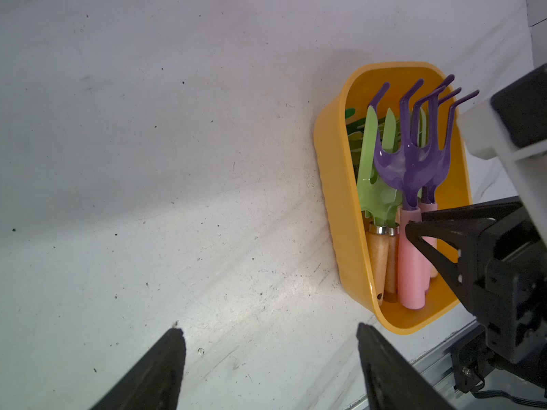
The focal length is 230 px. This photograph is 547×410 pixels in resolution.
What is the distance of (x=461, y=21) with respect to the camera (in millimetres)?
369

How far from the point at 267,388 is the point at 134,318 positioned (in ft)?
0.503

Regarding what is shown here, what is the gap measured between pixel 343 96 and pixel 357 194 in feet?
0.279

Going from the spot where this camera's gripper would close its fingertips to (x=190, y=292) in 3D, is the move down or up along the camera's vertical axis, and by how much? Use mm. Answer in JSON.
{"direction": "down", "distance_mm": 25}

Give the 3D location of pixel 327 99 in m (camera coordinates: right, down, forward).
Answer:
(0.062, -0.113, 0.267)

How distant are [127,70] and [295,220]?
0.201m

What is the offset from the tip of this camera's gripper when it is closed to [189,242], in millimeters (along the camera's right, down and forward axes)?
(-73, -18, 113)

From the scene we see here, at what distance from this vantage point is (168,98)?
199 mm

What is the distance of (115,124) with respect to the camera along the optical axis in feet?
0.602

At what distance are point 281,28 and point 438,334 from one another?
0.445m

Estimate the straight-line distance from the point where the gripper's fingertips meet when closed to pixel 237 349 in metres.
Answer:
0.161

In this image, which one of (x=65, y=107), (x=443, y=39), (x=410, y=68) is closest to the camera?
(x=65, y=107)

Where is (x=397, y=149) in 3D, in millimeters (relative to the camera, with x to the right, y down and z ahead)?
(120, -50, 229)

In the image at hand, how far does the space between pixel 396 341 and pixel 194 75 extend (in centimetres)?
39.0

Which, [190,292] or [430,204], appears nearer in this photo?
[190,292]

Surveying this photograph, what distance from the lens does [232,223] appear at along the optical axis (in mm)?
224

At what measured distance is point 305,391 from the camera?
26.3 cm

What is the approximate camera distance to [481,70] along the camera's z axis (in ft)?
1.294

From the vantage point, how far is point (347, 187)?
0.676 feet

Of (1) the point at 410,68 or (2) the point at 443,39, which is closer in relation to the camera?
(1) the point at 410,68

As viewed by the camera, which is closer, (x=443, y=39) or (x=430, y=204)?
(x=430, y=204)

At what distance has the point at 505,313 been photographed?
0.459ft

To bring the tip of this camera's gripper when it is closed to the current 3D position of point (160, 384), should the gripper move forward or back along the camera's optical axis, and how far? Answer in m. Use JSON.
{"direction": "back", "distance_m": 0.020}

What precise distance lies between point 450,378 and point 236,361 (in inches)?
14.05

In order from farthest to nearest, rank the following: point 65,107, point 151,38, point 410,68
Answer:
point 410,68 → point 151,38 → point 65,107

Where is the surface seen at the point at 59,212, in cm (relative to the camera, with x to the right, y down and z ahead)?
(-16.4, 0.6, 17.0)

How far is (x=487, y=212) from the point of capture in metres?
0.190
